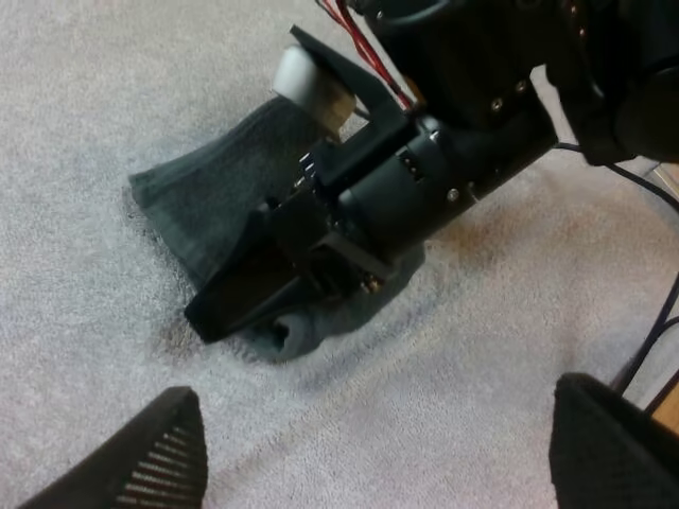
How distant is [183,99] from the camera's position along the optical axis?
43.5 cm

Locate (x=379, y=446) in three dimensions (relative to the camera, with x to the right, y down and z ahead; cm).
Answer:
(1.6, 10.6, 38.0)

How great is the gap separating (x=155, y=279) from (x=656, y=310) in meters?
0.366

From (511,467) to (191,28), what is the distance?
367mm

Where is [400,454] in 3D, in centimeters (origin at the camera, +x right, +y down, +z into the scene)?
(2.8, 11.1, 38.2)

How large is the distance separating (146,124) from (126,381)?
16.8 centimetres

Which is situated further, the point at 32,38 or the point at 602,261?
the point at 602,261

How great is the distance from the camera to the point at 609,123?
0.260 metres

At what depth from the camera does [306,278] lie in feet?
0.957

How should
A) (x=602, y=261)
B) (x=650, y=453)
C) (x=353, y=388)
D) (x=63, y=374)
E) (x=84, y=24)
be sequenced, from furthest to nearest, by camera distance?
(x=602, y=261) → (x=84, y=24) → (x=353, y=388) → (x=63, y=374) → (x=650, y=453)

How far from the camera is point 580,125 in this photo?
0.268 meters

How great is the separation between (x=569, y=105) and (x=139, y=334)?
251mm

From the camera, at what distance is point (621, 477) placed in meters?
0.081

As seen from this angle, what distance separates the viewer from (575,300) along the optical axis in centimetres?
47.2

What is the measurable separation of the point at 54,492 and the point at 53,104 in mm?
384

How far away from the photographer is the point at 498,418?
413mm

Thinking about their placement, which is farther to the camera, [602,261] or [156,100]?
[602,261]

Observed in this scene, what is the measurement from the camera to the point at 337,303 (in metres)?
0.396

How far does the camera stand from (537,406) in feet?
1.398

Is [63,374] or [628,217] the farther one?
[628,217]

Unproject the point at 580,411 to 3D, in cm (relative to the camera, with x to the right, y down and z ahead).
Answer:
(3.2, 2.1, 9.2)

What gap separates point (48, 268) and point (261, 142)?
15.6 cm

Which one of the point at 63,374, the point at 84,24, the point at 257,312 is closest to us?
the point at 257,312
